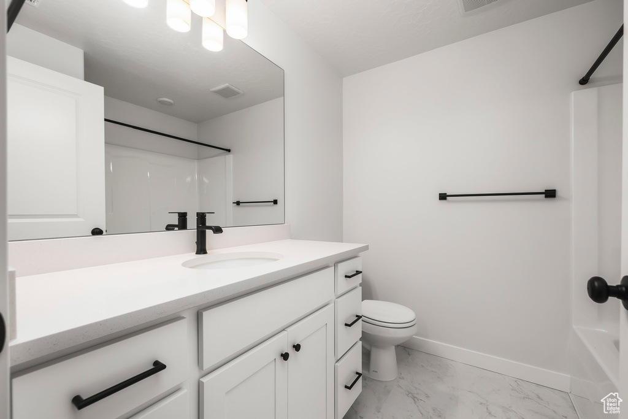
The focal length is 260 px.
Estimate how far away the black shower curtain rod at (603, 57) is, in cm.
131.0
